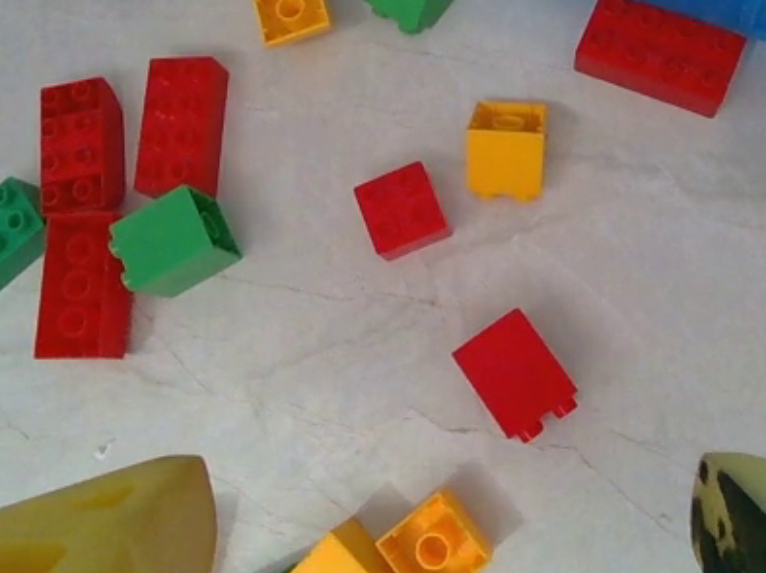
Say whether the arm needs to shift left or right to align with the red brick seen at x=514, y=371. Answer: Right.
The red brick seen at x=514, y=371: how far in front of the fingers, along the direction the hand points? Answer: 16.2 centimeters.
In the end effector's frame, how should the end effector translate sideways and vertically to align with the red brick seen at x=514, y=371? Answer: Right: 2.6 centimeters and down: 11.0 centimeters.
